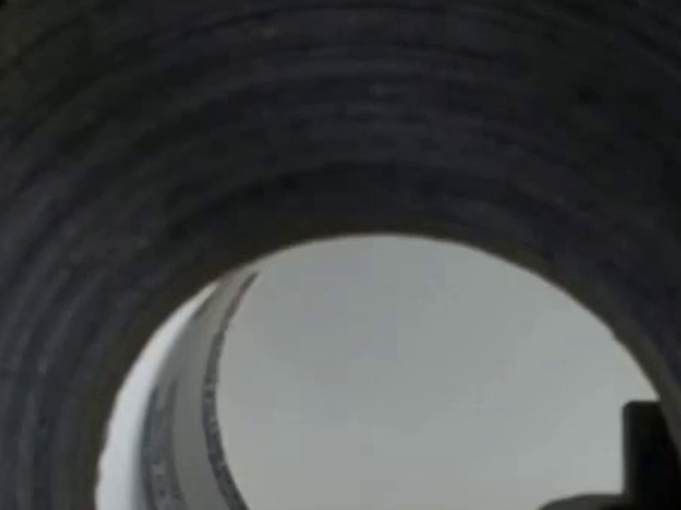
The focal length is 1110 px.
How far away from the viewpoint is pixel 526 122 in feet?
0.414

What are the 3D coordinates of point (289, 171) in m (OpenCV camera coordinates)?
(-0.005, -0.009, 0.132)

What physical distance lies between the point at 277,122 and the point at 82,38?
0.86 inches

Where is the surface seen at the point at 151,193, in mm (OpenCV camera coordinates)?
(-21, -7, 135)

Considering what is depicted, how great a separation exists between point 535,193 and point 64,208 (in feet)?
0.175

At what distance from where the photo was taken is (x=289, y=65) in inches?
5.10

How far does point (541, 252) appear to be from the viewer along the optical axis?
0.130m

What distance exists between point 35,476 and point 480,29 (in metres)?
0.077

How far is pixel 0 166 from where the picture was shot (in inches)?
5.35

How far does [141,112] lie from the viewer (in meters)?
0.133

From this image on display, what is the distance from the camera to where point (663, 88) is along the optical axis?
12.3 centimetres

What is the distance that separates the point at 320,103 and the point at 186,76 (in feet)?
0.049

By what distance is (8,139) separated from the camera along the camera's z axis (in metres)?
0.135

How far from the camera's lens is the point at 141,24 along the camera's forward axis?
13.1 cm

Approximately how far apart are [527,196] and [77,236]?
0.169 feet

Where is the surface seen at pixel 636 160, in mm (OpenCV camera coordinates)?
(34, -11, 125)

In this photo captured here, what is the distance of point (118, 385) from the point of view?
0.143 metres
